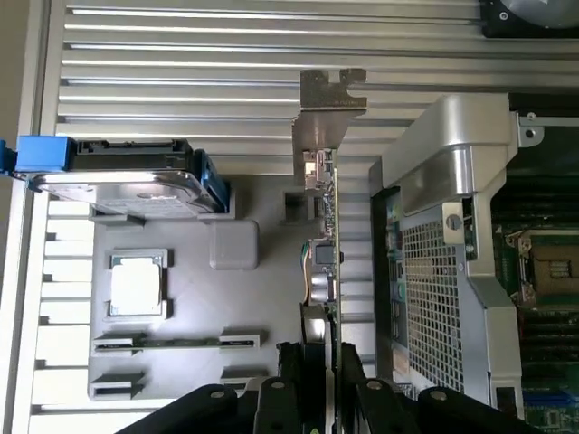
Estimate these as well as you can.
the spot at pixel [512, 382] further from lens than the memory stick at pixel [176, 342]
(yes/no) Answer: no
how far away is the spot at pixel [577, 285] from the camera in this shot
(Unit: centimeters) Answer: 33.7 cm
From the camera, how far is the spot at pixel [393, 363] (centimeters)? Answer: 32.4 cm
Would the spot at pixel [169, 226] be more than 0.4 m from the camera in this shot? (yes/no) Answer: no
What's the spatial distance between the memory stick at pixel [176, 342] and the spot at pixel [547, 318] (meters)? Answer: 0.347 m
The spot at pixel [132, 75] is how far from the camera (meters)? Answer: 0.374 m
